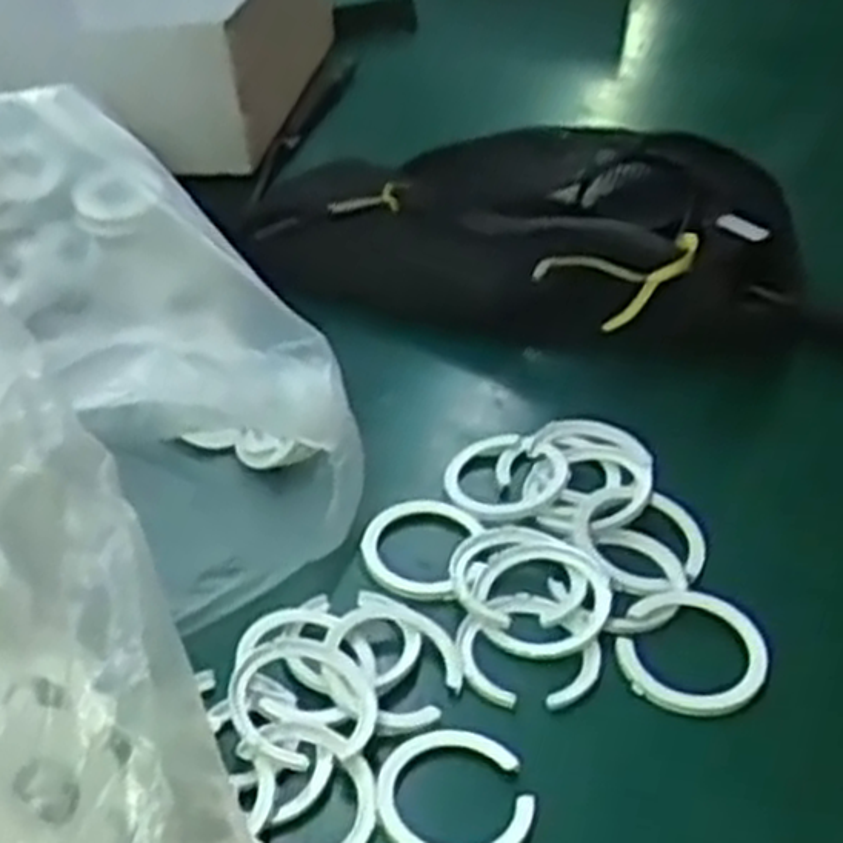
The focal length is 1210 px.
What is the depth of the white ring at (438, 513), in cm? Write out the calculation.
Opposite edges: (363, 532), (484, 531)
Real size: about 4.9 cm
Size in pixels = sqrt((484 - 363)^2 + (532 - 531)^2) = 121 px
Depth = focal length * real size / size in pixels = 1210 * 4.9 / 121 = 49.0 cm
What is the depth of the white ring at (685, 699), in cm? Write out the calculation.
Opposite edges: (615, 653), (769, 653)
Real size: about 5.5 cm
Size in pixels = 769 - 615 = 154 px
Depth = focal length * real size / size in pixels = 1210 * 5.5 / 154 = 43.2 cm
